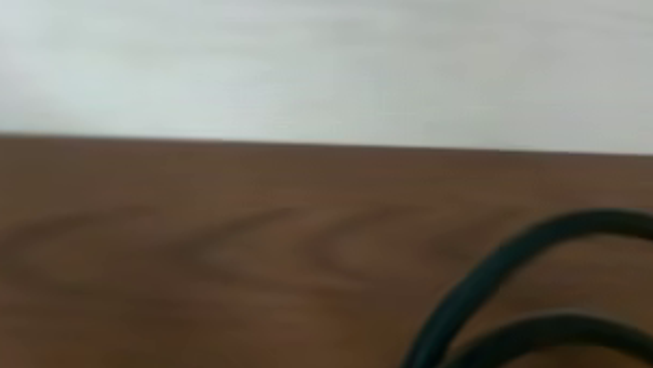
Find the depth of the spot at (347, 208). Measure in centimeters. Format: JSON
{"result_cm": 54.3}

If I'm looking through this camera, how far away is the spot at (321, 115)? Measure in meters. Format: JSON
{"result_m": 0.551}

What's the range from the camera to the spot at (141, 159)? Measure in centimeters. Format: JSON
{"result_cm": 51.8}

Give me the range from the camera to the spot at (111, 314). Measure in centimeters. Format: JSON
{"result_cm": 43.3}

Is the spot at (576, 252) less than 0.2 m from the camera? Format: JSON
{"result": false}

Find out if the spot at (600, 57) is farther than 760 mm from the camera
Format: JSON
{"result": false}

